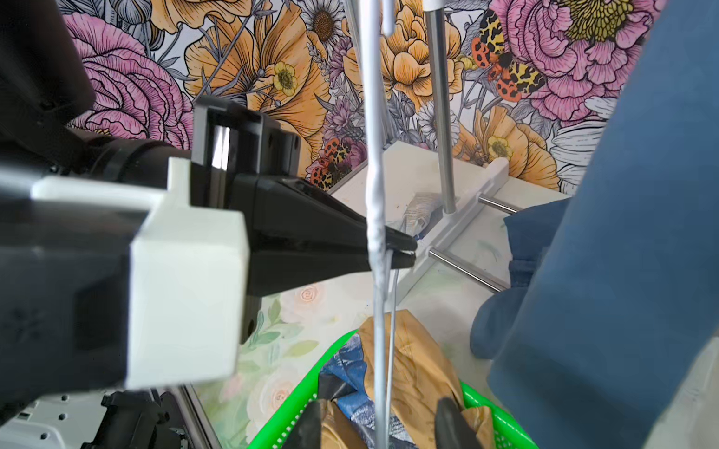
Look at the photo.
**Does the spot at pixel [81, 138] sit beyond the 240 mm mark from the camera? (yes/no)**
no

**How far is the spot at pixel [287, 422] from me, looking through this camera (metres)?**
0.363 m

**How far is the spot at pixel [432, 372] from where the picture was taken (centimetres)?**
33.8 cm

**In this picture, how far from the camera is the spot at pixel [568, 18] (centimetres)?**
45.7 cm

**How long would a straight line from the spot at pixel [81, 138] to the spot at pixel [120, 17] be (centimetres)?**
45.6 cm

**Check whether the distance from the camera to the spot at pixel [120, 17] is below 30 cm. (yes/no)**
no

